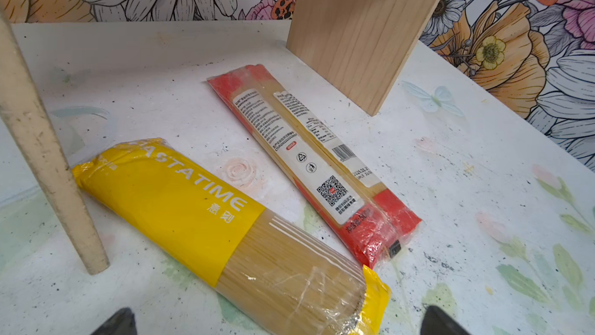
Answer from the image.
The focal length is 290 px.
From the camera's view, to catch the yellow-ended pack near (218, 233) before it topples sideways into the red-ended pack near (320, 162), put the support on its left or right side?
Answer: right
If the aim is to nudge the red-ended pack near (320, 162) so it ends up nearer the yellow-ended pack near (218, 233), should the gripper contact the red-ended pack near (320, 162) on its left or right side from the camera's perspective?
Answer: right
